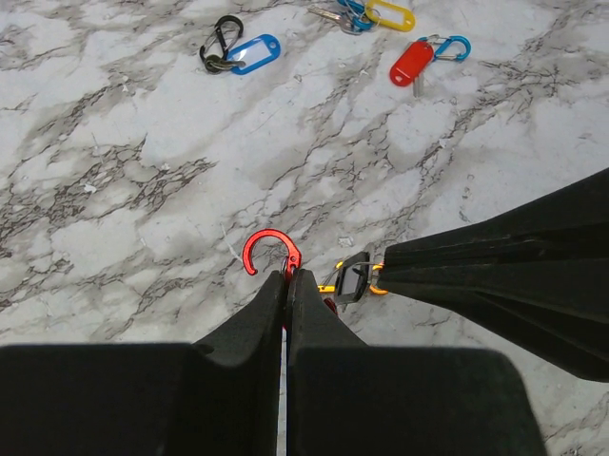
Prompt: Can you estimate how wide the red-tagged key at (417, 56) actually is, in metres?
Response: 0.022

Prompt: What is the direct line distance between the red-tagged key at (417, 56) and the yellow-tag key at (394, 16), in metres?
Response: 0.047

